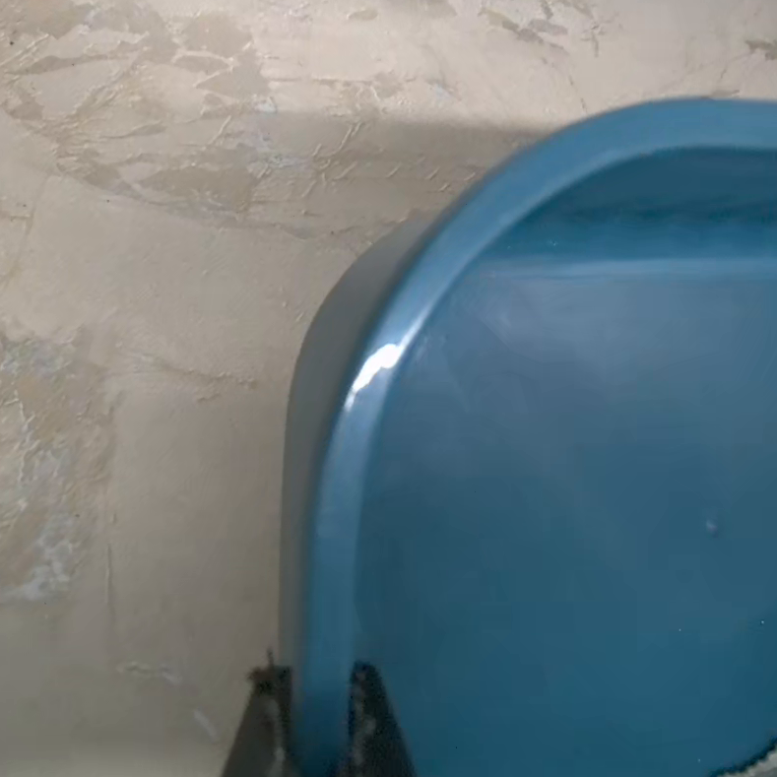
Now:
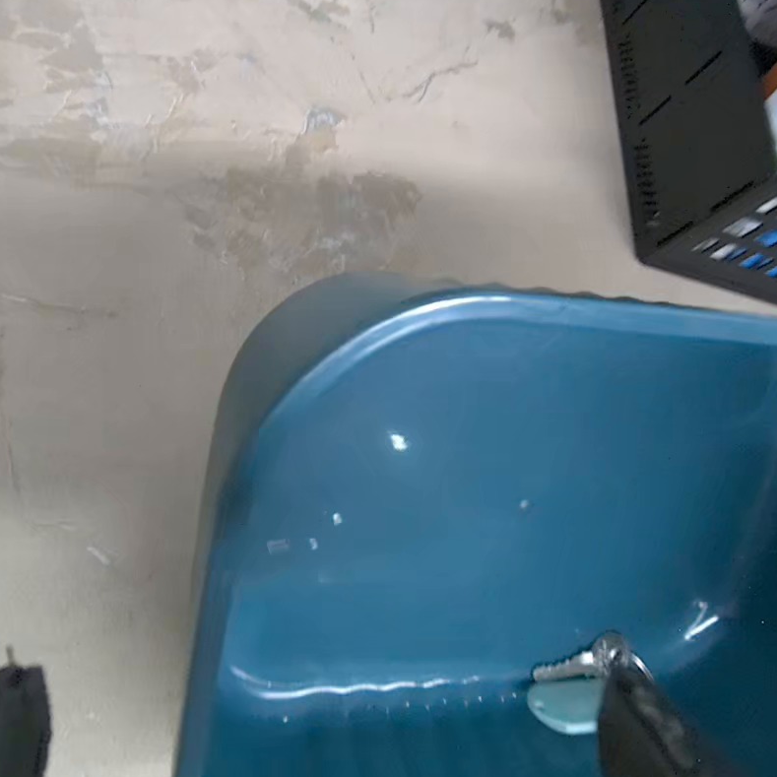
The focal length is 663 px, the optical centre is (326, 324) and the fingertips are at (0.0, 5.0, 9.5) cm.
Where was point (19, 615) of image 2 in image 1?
out of view
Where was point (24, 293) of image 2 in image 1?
[151, 351]
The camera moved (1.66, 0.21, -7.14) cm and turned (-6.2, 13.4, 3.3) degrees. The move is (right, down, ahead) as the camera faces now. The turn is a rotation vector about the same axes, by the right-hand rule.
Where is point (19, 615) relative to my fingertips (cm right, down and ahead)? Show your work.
In image 1: out of view, so can't triangulate
Depth by eye ≈ 22.2 cm
Right of the camera ≈ -10.3 cm
Down from the camera ≈ 9.1 cm
From the fingertips = (right, down, depth) - fingertips = (-10.3, 9.1, 22.2) - (0.0, 5.0, 9.5) = (-10.3, 4.1, 12.7) cm
Between the fingers? no
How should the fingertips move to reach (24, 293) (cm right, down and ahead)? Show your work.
In image 1: (151, 351)
Lens distortion: small
With the camera's turn undone = (151, 351) rotated by (6.2, -13.4, -3.3) degrees = (-30, 294)
Disparity in x = -30 - 24 = -54 px
Pixels from centre = -30 - 326 = -356 px
Depth = (focal length · move right - pixels from centre · move ahead) / disparity = (663 · 1.66 - (-356) · (-7.14)) / (-54) = (1100.58 - 2541.84) / (-54) = -1441.26 / (-54) = 26.7 cm
Right of the camera = (x - centre x) · depth / focal length = (24 - 326) · 26.7 / 663 = -12.2 cm
Down from the camera = (y - centre y) · depth / focal length = (293 - 324) · 26.7 / 663 = -1.2 cm
From the fingertips = (right, down, depth) - fingertips = (-12.2, -1.2, 26.7) - (0.0, 5.0, 9.5) = (-12.2, -6.2, 17.2) cm
Between the fingers? no
